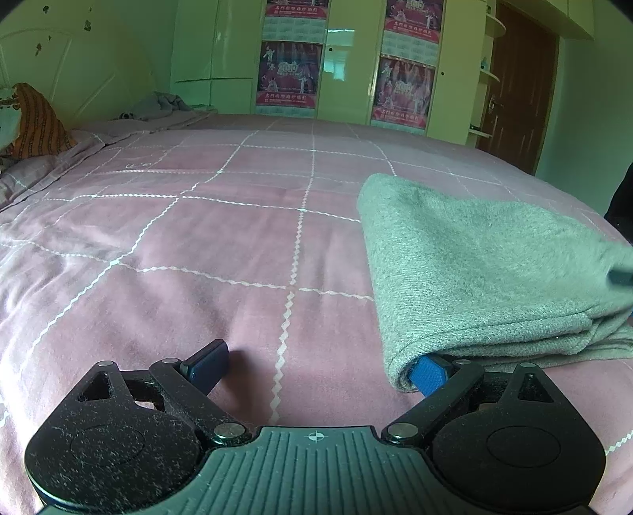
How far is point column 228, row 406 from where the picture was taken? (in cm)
11.6 centimeters
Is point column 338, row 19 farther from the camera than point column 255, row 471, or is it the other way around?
point column 338, row 19
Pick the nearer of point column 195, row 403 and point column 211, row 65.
point column 195, row 403
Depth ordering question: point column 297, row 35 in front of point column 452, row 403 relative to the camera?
no
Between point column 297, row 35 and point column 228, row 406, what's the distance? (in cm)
187.2 centimeters
